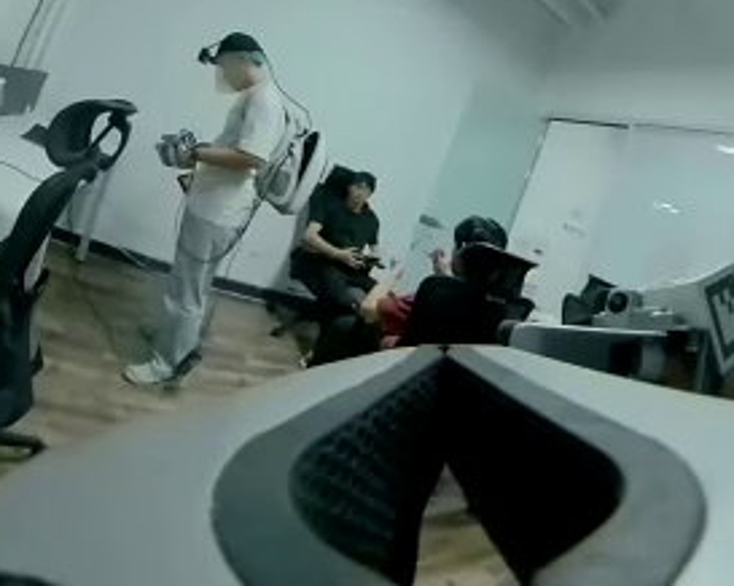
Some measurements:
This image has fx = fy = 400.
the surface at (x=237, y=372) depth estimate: 219 cm
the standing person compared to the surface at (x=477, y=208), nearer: the standing person
